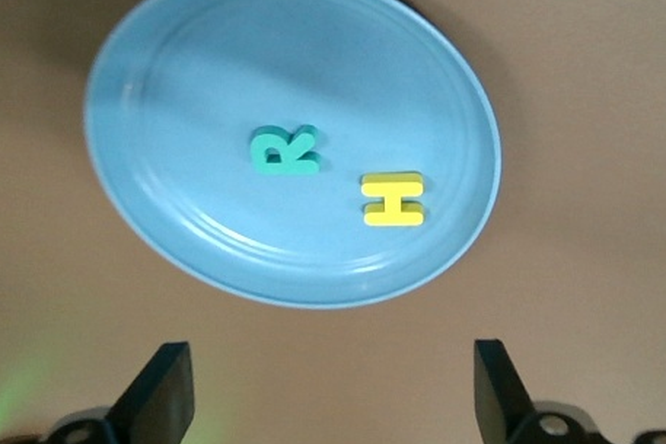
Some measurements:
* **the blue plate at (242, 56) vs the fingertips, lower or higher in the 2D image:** Higher.
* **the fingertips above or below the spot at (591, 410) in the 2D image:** Above.
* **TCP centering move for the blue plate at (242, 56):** Left: 4.7 centimeters, then up: 9.1 centimeters.
